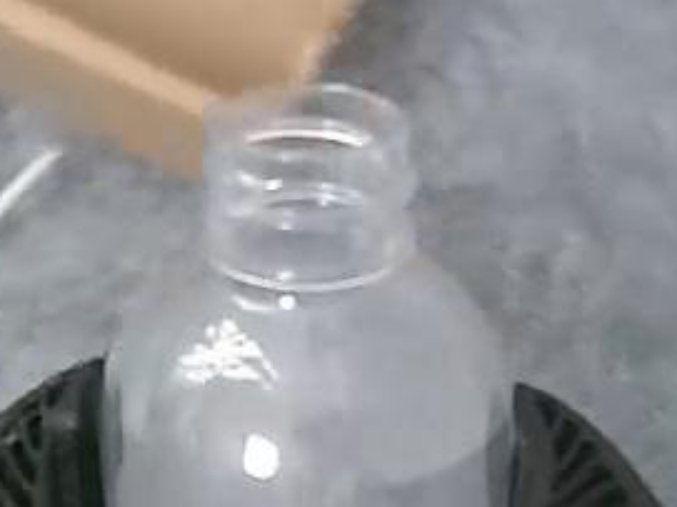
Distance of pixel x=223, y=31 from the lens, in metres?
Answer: Roughly 0.254m from the viewpoint.
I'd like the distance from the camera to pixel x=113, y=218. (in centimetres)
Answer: Maybe 24.2cm.
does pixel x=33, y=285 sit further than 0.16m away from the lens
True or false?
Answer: True
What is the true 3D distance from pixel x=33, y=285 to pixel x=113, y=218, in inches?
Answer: Straight line: 0.9in.
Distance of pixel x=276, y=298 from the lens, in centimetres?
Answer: Roughly 12.7cm from the viewpoint.
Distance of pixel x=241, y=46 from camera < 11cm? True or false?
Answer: False
